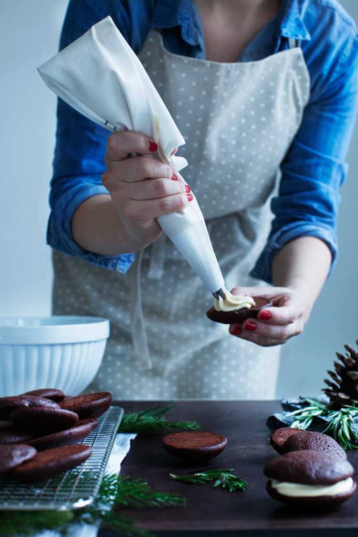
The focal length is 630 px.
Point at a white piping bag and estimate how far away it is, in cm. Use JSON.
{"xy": [132, 109], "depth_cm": 69.1}
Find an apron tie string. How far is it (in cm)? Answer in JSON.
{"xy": [139, 318], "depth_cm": 111.3}
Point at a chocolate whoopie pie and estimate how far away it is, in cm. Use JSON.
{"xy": [51, 463], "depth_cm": 57.2}
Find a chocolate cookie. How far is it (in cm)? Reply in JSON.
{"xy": [309, 468], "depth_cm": 57.3}
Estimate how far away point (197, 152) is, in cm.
107.5
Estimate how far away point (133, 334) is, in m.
1.118
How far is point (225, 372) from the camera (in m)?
1.179
